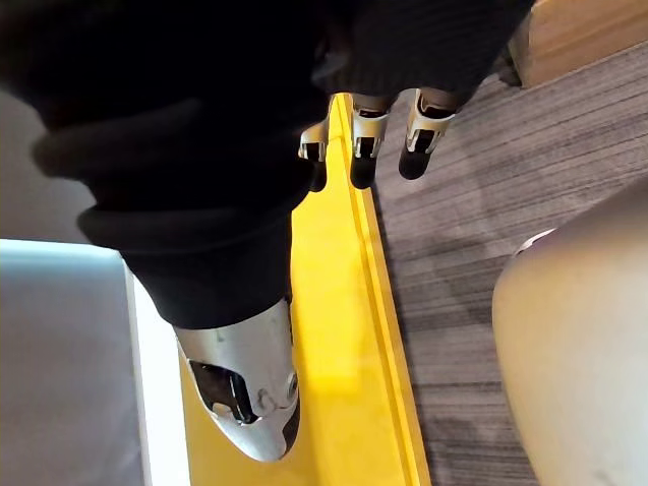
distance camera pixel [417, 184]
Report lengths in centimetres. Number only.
67.0
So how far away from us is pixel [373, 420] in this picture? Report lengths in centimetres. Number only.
43.8
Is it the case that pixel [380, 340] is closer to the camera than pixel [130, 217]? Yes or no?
No
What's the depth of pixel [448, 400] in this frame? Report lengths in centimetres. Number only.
58.3
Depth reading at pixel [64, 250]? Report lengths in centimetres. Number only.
81.2
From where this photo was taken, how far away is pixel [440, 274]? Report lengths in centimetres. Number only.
62.3
